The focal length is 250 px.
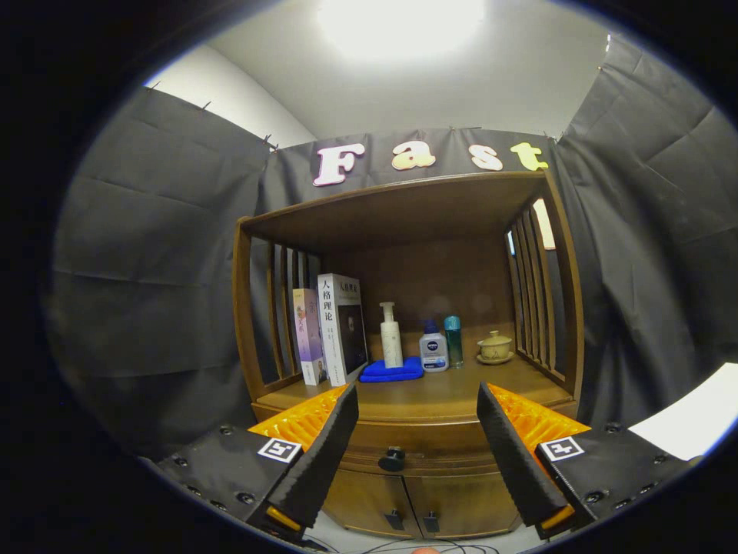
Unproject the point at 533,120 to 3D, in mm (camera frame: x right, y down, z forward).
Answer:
(1516, -1890, 1650)

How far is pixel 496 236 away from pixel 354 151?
1.22 meters

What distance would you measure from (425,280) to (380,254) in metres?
0.15

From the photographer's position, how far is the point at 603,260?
73.3 centimetres

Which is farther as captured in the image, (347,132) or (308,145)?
(347,132)

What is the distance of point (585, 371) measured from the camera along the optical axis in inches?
29.05

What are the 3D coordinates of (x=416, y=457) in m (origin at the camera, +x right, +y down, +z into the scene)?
(0.052, 0.308, 0.279)

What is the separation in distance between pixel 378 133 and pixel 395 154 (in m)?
0.32

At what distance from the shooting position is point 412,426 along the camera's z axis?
0.936 ft

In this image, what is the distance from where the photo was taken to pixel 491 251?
24.27 inches

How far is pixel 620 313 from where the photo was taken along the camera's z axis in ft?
1.95

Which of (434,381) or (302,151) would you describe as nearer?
(434,381)

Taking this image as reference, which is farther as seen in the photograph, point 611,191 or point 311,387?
point 611,191

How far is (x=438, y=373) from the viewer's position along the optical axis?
496 millimetres

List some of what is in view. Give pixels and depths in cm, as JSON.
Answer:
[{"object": "blue cloth", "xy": [391, 372], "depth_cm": 49.5}, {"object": "worktop", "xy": [454, 394], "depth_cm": 36.8}, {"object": "drawer", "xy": [416, 440], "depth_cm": 28.1}, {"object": "lidded cup", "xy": [495, 347], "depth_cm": 47.3}]

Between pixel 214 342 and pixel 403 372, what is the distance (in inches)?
30.98

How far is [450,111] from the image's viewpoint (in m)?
2.07

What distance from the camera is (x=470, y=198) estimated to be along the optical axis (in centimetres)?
39.4
